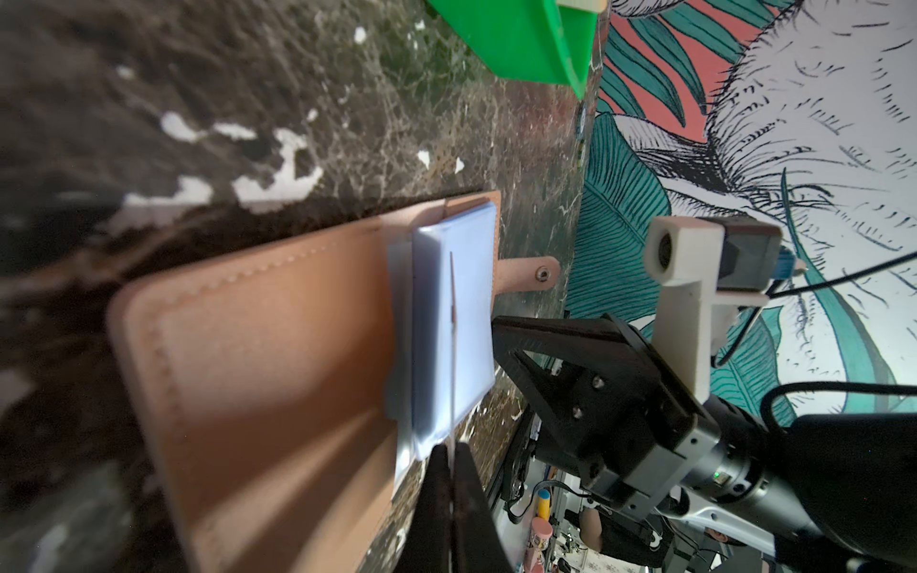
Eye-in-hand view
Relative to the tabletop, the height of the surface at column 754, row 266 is 12.5 cm.
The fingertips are 3.3 cm off the tabletop.
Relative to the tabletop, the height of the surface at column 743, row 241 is 11.7 cm.
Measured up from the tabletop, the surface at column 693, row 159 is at 15.2 cm.
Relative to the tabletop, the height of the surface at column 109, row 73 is 0.0 cm.
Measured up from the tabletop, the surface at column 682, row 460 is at 11.0 cm.
